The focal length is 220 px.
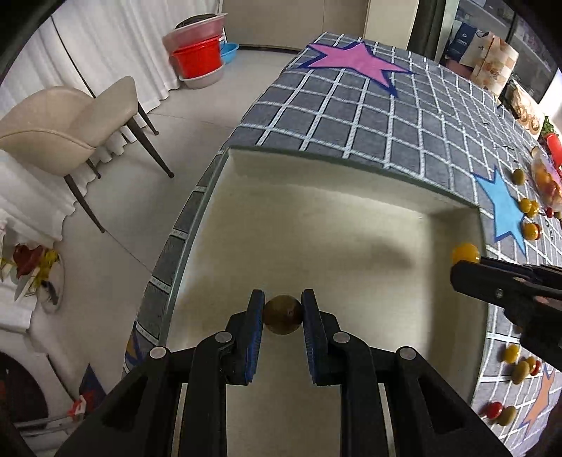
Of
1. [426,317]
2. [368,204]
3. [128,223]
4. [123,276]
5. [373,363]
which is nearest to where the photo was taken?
[373,363]

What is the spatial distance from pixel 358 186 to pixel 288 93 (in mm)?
159

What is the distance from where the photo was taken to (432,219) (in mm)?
157

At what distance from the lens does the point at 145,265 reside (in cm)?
73.2

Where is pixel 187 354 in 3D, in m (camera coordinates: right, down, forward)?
(-0.038, 0.046, 0.072)

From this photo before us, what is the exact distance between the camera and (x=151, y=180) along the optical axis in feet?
2.859

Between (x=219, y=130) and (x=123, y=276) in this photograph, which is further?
(x=219, y=130)

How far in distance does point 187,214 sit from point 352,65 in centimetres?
33.8

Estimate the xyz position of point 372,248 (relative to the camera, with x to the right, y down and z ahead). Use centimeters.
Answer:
(6.5, 0.6, 14.9)

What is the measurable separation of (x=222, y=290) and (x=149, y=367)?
8.5 centimetres

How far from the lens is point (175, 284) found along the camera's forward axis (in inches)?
4.47

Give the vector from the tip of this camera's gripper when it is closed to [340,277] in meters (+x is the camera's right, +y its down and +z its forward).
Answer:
(0.039, -0.010, 0.012)

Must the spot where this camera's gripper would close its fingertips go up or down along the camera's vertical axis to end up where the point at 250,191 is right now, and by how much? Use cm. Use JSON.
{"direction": "up", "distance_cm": 7.3}

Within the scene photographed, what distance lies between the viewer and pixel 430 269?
0.464ft

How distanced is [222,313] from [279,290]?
4.1 cm

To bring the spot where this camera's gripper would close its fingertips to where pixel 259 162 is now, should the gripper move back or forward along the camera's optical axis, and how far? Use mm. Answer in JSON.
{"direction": "forward", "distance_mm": 26}

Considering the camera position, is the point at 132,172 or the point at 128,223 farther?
the point at 132,172

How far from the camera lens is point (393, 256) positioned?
0.146 metres

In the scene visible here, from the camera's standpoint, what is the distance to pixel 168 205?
81.7cm

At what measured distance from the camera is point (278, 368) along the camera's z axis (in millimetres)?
121

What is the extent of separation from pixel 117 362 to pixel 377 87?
1.156m

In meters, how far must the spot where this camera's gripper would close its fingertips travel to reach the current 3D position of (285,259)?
0.028

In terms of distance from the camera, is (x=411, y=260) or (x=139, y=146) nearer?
(x=411, y=260)

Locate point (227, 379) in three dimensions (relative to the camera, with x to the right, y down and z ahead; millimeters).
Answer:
(-21, 51, 66)

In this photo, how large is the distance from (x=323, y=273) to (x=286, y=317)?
0.046 metres

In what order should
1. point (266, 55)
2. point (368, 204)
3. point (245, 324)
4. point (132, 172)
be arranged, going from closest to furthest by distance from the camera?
point (245, 324) < point (368, 204) < point (132, 172) < point (266, 55)

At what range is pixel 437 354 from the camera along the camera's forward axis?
0.117m
